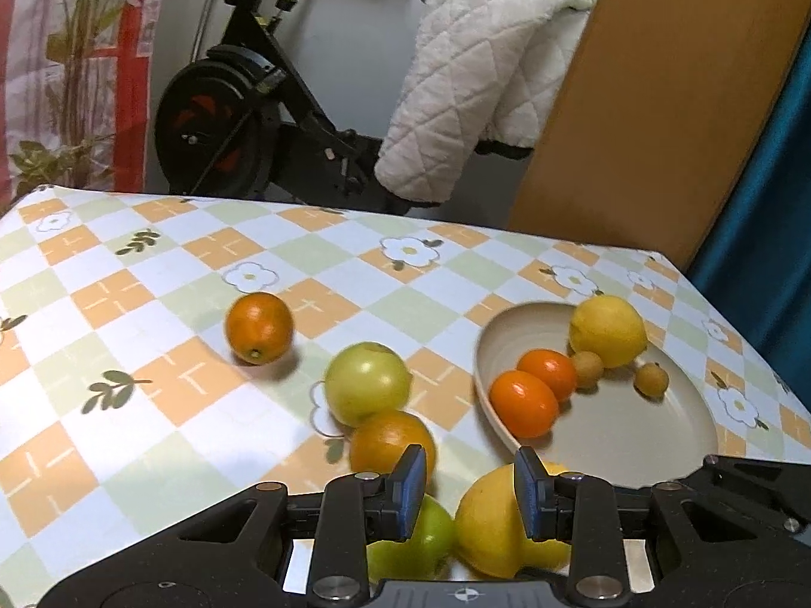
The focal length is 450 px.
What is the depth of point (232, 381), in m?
0.237
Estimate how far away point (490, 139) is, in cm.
79.0
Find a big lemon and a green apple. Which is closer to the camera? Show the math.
Big lemon: pixel (605, 322), depth ≈ 31.9 cm
Green apple: pixel (366, 379), depth ≈ 22.1 cm
Comparison: 22.1 < 31.9
Closer to the camera: green apple
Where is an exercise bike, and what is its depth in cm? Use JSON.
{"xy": [224, 139], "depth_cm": 95.7}
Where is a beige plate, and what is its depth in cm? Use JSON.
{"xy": [626, 438], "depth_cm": 29.8}
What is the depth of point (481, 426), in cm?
27.4
